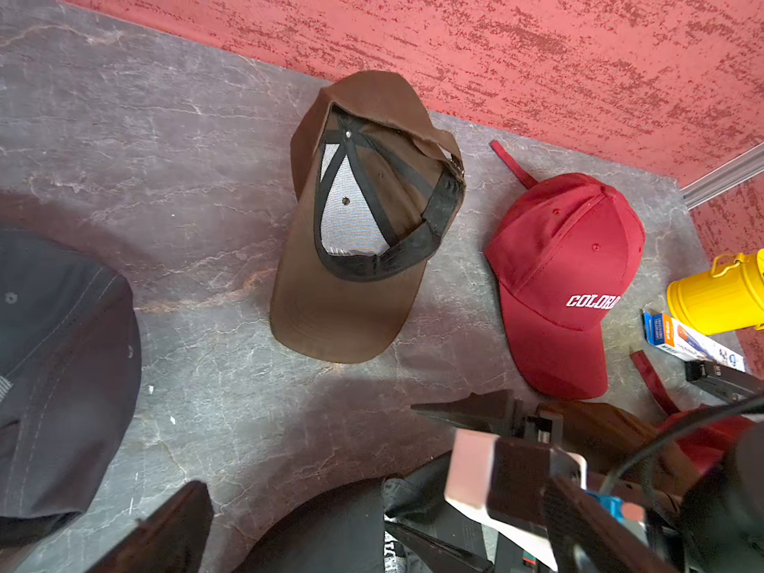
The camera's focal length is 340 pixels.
**Question:** depth of the brown cap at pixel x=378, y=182
Report lengths in millimetres. No need to be exact.
**Answer:** 391

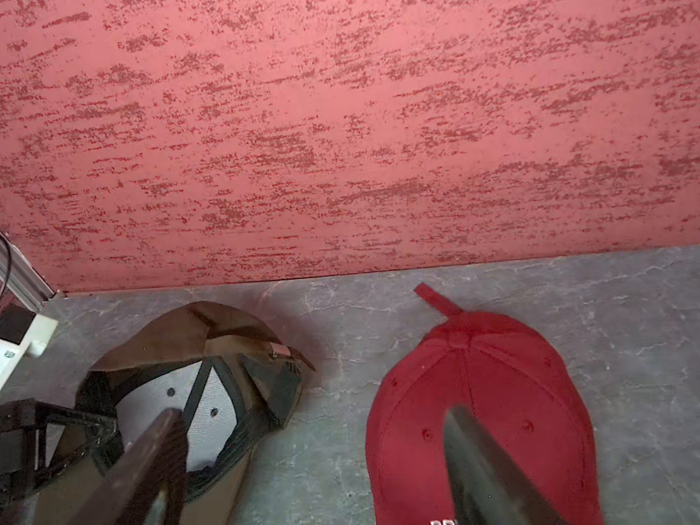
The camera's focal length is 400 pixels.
**Question:** depth of the red cap
Report lengths in millimetres. No need to be exact.
**Answer:** 308

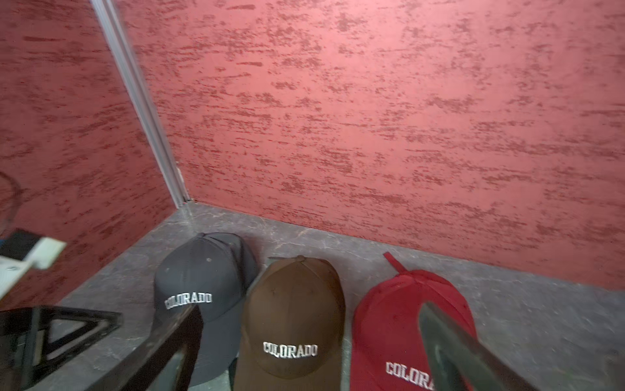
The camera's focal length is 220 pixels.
**Question:** depth of the brown cap
Report lengths in millimetres. No need to be exact.
**Answer:** 312

